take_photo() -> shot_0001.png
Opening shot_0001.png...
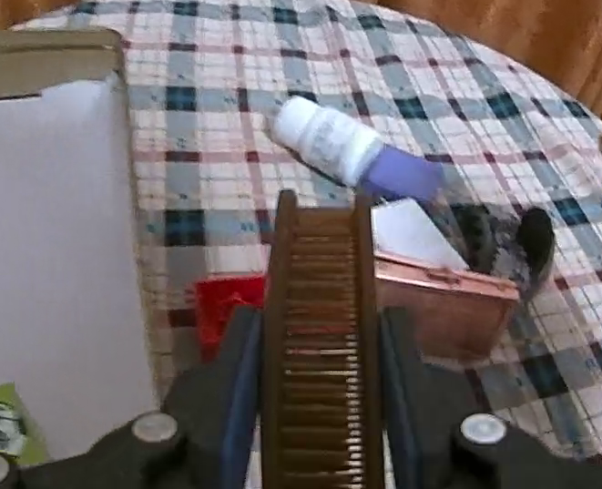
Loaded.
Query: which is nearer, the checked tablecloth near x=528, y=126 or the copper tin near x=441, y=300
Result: The copper tin, by the look of it.
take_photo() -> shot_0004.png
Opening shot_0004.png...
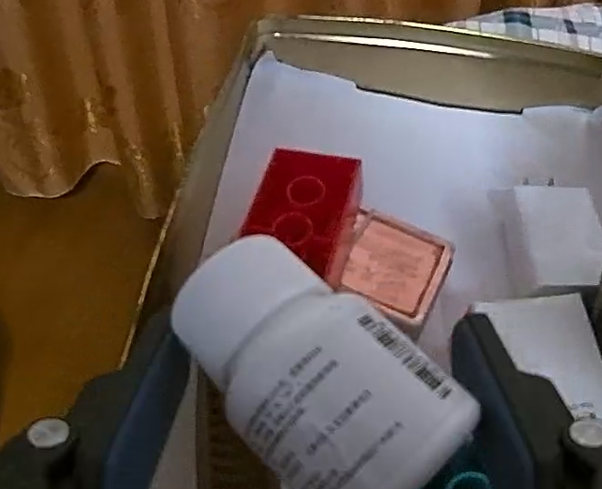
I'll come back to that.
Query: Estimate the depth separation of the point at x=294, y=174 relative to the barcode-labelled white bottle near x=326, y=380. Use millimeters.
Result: By about 99 mm.
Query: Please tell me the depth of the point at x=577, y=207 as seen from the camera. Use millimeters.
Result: Maybe 208 mm.
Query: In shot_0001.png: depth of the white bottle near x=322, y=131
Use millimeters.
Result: That's 303 mm.
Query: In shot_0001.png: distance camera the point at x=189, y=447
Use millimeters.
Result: Maybe 81 mm.
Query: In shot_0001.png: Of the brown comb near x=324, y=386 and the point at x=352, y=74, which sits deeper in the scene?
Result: The more distant is the point at x=352, y=74.
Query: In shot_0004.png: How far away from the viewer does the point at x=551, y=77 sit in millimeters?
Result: Looks like 259 mm.
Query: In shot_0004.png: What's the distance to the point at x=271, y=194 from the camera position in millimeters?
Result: 184 mm, roughly.
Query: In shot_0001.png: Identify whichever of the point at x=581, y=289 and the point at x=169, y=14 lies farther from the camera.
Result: The point at x=169, y=14, it's more distant.
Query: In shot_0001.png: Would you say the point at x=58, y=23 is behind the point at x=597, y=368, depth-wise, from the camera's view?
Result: Yes
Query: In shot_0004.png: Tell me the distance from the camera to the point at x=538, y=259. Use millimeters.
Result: The camera is 192 mm from the point at x=538, y=259.
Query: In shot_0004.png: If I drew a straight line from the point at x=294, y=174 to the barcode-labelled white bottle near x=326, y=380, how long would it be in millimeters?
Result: roughly 109 mm
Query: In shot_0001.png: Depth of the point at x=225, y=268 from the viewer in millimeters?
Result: Roughly 269 mm from the viewpoint.
